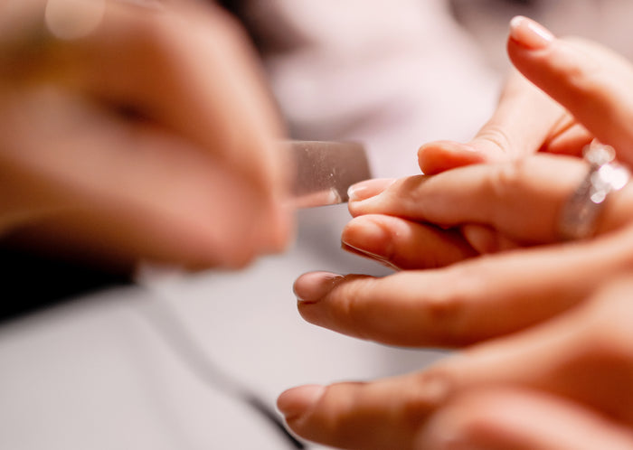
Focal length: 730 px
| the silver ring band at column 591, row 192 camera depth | 150 millimeters |
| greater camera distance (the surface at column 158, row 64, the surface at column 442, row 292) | the surface at column 442, row 292 |
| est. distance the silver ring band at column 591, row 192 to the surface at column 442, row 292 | 37 millimeters |
